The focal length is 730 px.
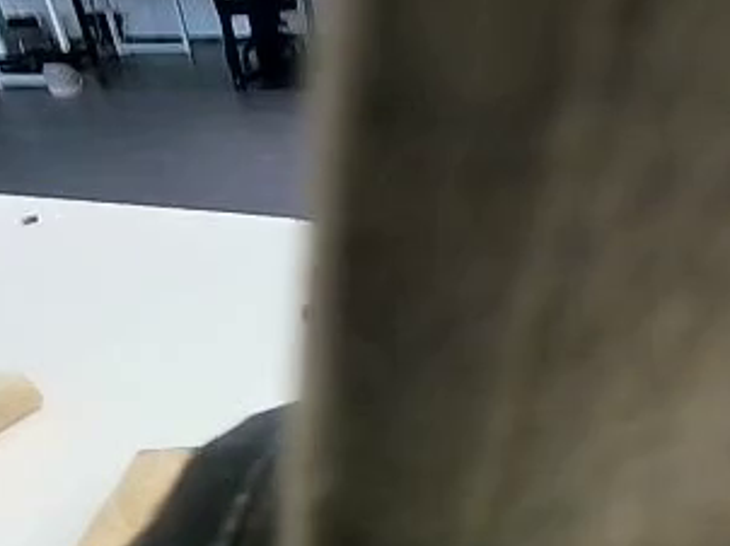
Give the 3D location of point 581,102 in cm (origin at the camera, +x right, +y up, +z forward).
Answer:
(1.2, 1.0, 4.1)

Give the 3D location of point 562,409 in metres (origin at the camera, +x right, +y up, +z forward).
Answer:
(0.013, -0.009, 0.048)

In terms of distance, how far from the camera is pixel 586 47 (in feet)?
0.131

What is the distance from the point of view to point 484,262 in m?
0.045

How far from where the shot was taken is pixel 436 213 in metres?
0.045

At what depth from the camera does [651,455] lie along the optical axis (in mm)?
48

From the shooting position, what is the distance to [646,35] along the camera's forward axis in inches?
1.53

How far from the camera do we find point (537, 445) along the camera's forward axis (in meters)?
0.049

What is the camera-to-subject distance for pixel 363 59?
4.3 cm

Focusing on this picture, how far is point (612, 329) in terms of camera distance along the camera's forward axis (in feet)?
0.148

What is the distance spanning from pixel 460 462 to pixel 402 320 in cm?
1.2

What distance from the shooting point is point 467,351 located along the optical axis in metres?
0.048

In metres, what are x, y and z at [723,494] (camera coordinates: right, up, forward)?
(0.025, -0.016, 0.048)

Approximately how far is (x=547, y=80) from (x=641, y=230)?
1.0 centimetres
